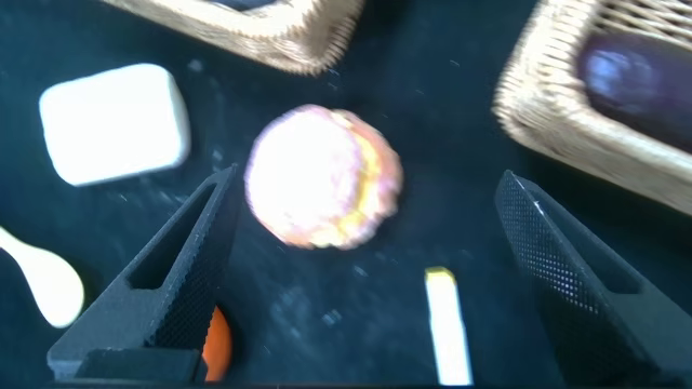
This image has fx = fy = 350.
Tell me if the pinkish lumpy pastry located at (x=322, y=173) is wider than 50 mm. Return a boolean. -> True
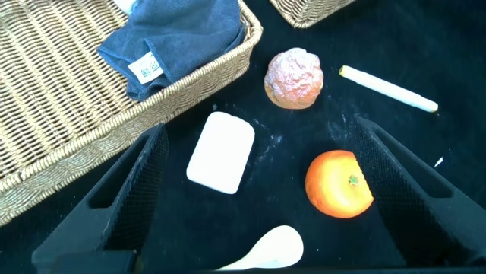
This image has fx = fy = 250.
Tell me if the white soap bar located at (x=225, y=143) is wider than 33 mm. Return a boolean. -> True
